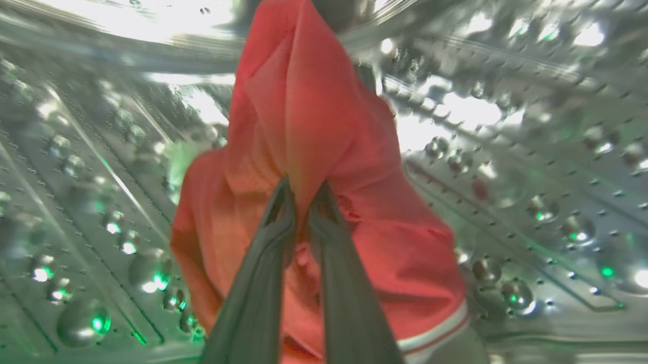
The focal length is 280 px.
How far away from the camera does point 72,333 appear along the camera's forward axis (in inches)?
7.22

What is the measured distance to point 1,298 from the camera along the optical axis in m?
0.166

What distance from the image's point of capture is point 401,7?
0.222 meters

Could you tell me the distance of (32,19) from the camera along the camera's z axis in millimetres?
183

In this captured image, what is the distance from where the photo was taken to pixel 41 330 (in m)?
0.175

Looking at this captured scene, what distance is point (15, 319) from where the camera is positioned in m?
0.168

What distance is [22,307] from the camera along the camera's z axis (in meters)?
0.172
